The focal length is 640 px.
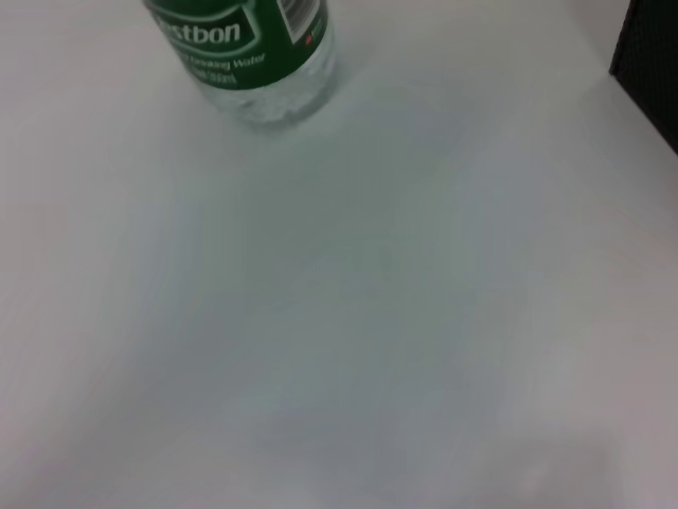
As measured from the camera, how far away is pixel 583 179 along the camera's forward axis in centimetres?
22.7

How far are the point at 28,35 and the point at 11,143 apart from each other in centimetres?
5.9

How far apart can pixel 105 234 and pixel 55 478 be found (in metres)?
0.091

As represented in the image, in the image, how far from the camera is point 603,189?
0.225m

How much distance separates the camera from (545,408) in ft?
0.664

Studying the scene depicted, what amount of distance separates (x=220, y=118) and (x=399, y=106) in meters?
0.074

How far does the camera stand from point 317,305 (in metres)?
0.228

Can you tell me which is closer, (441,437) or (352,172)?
(441,437)

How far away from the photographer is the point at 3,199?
0.270 metres

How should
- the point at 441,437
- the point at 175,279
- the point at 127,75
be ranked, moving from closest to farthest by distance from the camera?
the point at 441,437
the point at 175,279
the point at 127,75

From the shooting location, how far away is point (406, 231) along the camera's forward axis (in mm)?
232

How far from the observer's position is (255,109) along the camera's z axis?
0.802 feet

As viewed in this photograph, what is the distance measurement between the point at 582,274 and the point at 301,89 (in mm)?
121

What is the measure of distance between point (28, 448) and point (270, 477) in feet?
0.294

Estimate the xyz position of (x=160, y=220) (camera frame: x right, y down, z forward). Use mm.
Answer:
(-73, -14, 253)

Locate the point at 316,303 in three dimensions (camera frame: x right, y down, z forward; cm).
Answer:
(-1.1, 1.7, 22.8)

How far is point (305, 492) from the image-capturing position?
206 millimetres

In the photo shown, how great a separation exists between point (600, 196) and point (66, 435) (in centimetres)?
20.4

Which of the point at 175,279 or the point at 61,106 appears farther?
the point at 61,106

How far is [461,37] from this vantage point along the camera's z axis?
0.847 feet

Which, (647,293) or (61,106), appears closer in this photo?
(647,293)

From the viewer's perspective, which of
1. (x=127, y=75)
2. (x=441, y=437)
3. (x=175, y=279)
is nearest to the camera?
(x=441, y=437)

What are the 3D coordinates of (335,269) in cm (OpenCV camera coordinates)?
(-0.4, 0.5, 23.2)
